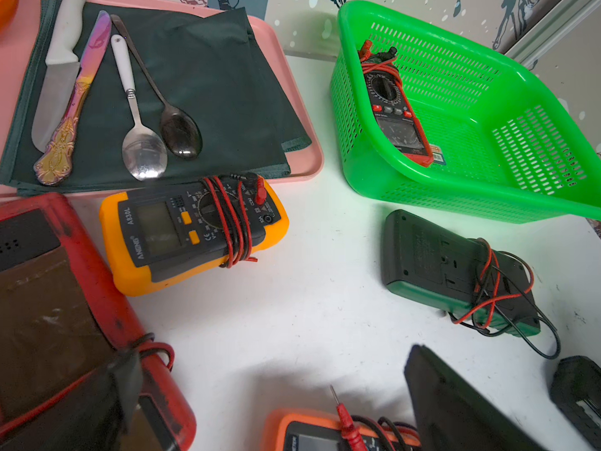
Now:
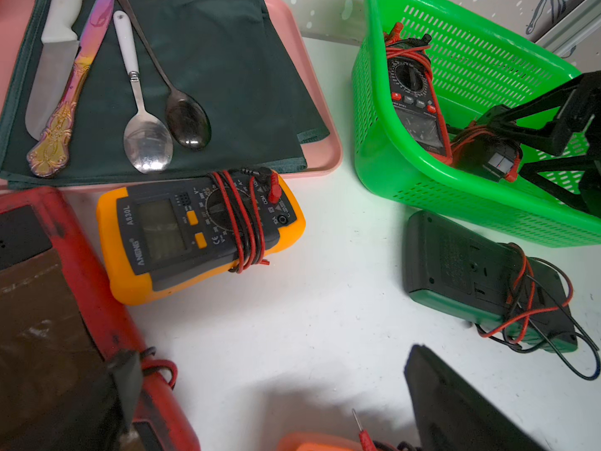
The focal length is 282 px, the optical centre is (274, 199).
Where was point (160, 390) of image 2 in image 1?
[159, 370]
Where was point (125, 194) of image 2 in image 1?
[125, 197]
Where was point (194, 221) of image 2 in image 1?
[188, 221]
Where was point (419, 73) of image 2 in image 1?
[392, 83]
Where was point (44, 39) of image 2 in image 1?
[48, 61]
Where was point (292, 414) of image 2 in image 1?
[280, 396]
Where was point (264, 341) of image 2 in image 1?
[253, 330]
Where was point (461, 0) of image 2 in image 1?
[431, 19]
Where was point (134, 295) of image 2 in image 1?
[134, 286]
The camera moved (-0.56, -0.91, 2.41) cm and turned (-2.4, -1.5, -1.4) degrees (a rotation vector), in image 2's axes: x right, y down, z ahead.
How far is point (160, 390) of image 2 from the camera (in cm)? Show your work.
Same point in image 1: (159, 370)
Lens distortion: small, but non-square pixels can throw off triangulation
Estimated depth ≈ 15.1 cm
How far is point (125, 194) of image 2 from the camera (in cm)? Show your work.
Same point in image 1: (125, 197)
Lens distortion: small
Corrected for the turn = (125, 197) rotated by (2.4, 1.5, 1.4) degrees = (134, 182)
Disparity in y = 182 − 194 = -12 px
Pixels from centre = 182 − 199 = -17 px
Depth = (focal length × move down − pixels from centre × move ahead) ÷ disparity = (282 × (-0.91) − (-17) × 2.41) ÷ (-12) = (-256.62 − (-40.97)) ÷ (-12) = -215.65 ÷ (-12) = 18.0 cm
